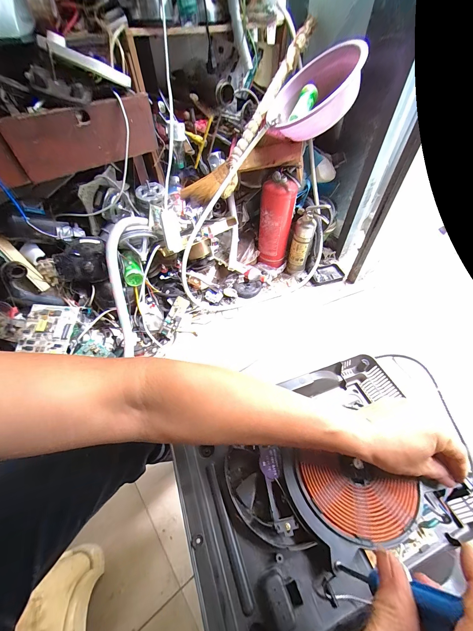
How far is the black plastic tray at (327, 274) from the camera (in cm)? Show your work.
Opposite edges: (310, 281), (344, 274)
Physical size: about 17.3 cm
Size in the image = sqrt((344 - 310)^2 + (281 - 274)^2) = 35 px
Focal length: about 250 px
Depth = focal length * physical size / size in the image = 250 * 17.3 / 35 = 123.6 cm
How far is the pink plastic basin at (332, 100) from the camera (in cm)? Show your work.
Opposite edges: (269, 134), (367, 43)
Physical size: about 48.1 cm
Size in the image = sqrt((367 - 269)^2 + (134 - 43)^2) = 134 px
Depth = focal length * physical size / size in the image = 250 * 48.1 / 134 = 89.7 cm
